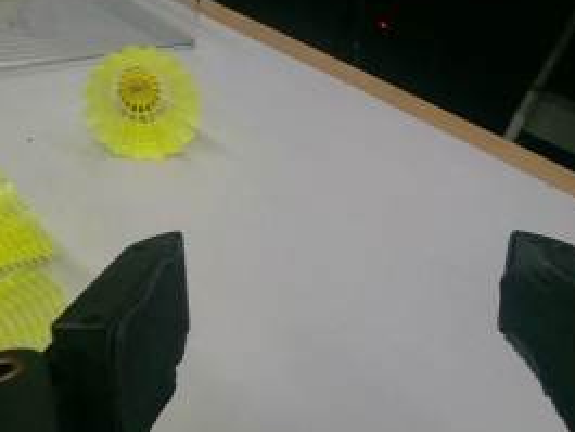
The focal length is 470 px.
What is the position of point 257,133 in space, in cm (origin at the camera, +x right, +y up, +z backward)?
(-2.1, 5.9, -34.1)

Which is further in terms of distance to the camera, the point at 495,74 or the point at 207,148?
the point at 495,74

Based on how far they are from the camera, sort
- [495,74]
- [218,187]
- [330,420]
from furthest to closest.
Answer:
1. [495,74]
2. [218,187]
3. [330,420]

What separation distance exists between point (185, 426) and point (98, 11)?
41.9cm

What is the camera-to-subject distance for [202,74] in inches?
15.61

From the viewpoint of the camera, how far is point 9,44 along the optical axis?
373 mm

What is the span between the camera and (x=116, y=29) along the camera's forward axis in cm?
43.5

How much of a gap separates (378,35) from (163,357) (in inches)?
79.30

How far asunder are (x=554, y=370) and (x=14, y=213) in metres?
0.18

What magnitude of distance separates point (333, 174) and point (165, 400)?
0.25 meters

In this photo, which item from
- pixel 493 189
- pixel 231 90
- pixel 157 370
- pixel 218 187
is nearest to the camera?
pixel 157 370

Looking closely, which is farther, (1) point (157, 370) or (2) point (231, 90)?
(2) point (231, 90)

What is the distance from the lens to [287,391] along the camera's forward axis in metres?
0.19

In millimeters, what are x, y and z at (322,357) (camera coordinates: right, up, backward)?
(15, -61, -202)

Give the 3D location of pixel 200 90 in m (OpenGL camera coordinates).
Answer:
(-0.068, 0.099, -0.375)

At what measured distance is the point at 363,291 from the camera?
237mm

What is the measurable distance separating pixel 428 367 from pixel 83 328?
178 millimetres

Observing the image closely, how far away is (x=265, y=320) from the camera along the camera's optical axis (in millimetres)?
212

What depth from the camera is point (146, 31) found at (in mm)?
440

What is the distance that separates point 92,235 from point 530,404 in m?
0.22

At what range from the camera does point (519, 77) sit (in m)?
1.49

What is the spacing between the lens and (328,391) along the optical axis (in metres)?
0.19
